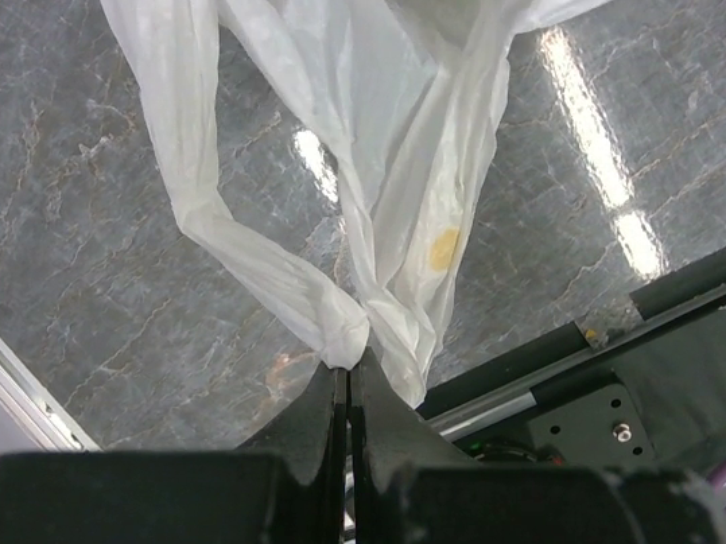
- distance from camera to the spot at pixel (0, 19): 271 millimetres
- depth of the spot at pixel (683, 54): 270 millimetres
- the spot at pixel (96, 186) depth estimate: 298 millimetres
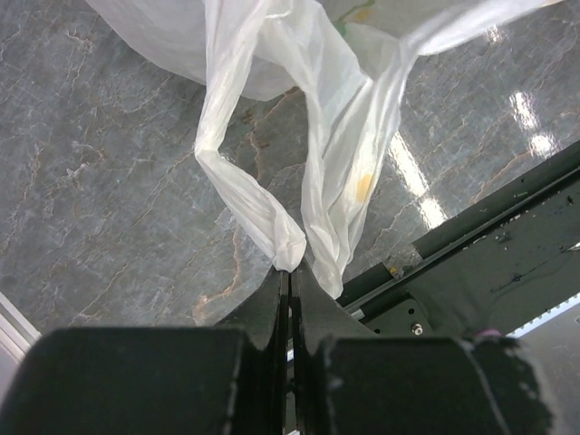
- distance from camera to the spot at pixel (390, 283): 371 millimetres
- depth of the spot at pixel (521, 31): 313 millimetres
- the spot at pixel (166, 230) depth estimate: 328 millimetres
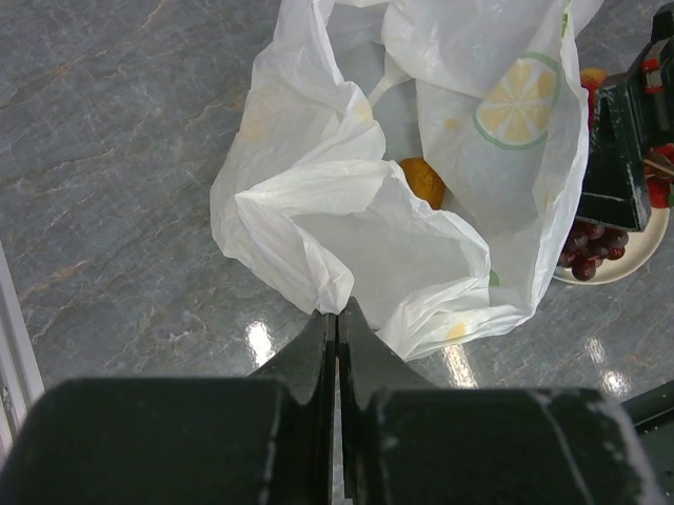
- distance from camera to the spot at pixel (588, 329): 438 millimetres
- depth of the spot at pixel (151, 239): 408 millimetres
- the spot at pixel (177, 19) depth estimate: 439 millimetres
